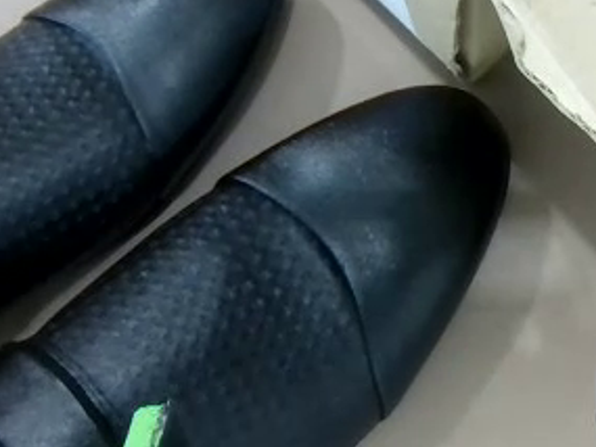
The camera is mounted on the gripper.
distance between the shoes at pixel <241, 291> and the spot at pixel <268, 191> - 30 mm
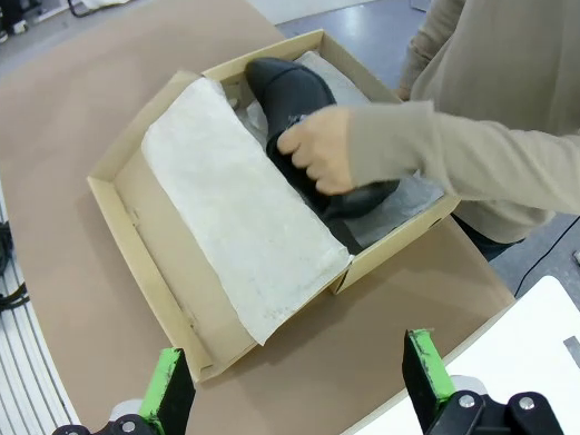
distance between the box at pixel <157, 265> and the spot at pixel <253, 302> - 167 mm
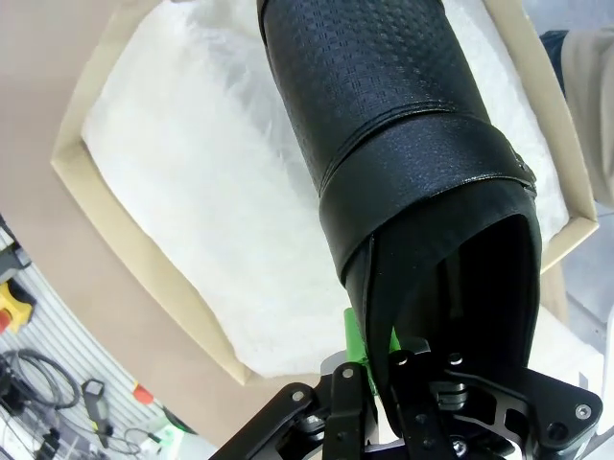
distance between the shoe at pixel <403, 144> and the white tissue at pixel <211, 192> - 203 mm
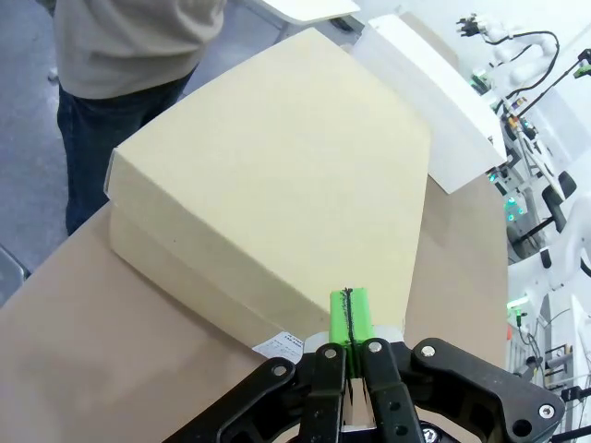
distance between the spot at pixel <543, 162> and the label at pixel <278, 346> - 2810 mm
